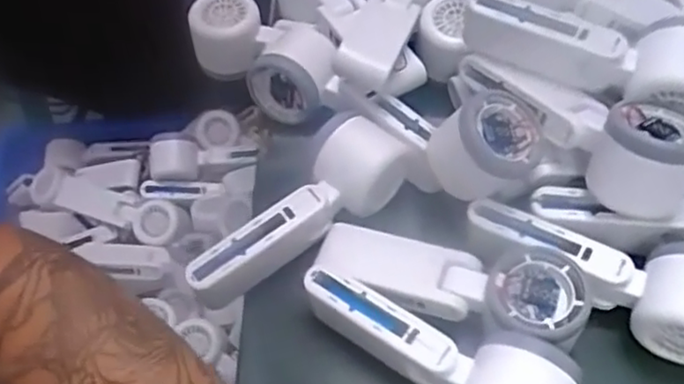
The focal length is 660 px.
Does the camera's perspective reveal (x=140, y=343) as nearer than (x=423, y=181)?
Yes

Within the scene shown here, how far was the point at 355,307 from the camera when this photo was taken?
0.390 meters

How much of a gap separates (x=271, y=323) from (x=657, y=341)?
0.236 meters

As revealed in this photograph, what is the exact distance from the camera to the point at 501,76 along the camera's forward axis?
17.28 inches

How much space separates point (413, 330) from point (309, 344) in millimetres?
84

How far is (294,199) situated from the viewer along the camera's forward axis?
1.398 feet

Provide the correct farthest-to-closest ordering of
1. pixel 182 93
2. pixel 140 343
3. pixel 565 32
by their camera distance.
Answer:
pixel 182 93, pixel 565 32, pixel 140 343

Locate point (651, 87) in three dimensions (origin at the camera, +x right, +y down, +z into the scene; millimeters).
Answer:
(187, -63, 402)

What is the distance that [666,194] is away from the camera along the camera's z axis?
1.330ft

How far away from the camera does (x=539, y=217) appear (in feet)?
1.373

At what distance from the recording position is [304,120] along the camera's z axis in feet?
1.632

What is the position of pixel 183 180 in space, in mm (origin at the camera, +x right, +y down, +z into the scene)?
(-188, -13, 791)

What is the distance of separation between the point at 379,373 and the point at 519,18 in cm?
23.9

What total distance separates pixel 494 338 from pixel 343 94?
0.207 meters

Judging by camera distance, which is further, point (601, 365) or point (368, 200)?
point (368, 200)

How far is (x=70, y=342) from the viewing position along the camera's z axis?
12.27 inches

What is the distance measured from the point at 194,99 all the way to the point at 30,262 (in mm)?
612

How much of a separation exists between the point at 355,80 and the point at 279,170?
0.269 ft

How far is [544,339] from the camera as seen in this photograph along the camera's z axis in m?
0.362

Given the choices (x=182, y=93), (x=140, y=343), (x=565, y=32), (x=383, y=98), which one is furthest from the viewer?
(x=182, y=93)

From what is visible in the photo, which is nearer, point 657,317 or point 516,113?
point 657,317

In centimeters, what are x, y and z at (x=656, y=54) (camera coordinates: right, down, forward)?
(19.2, -8.4, 40.6)

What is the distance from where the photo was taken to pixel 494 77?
0.439 m
